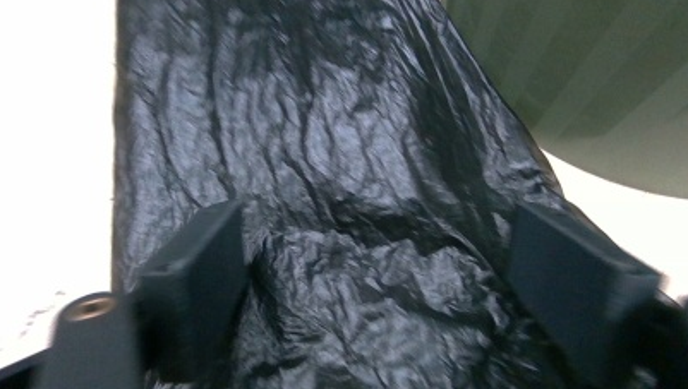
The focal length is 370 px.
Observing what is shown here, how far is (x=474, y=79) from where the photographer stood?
0.121 meters

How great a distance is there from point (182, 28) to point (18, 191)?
3.14 inches

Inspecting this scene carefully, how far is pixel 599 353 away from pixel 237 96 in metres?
0.115

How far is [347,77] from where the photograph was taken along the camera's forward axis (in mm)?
127

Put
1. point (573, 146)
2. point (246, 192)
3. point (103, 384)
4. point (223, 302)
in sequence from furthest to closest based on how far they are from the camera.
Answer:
point (573, 146) → point (246, 192) → point (223, 302) → point (103, 384)

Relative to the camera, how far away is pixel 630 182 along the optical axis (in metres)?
0.122

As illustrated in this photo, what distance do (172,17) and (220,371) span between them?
0.133 meters

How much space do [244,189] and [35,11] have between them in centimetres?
14.0

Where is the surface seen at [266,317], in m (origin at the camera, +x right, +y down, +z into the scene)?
(-0.018, 0.028, 0.085)

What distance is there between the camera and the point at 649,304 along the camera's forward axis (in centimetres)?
6.0

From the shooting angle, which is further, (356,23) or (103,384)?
(356,23)

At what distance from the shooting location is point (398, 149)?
4.23 inches

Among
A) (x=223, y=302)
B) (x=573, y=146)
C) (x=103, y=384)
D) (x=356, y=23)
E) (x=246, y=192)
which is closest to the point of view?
(x=103, y=384)

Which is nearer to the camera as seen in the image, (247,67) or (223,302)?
(223,302)

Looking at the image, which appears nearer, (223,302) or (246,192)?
(223,302)

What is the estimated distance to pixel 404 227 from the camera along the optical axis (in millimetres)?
96

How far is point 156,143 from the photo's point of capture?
108 millimetres

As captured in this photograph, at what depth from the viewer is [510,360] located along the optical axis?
8.1cm

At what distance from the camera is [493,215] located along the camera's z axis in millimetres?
97

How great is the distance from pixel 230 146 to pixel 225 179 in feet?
0.037

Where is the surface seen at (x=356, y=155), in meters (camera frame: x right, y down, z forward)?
(0.003, -0.011, 0.106)

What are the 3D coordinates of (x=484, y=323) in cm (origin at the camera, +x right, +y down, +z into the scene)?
(3.2, 2.9, 8.5)

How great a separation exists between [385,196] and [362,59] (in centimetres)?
5.9
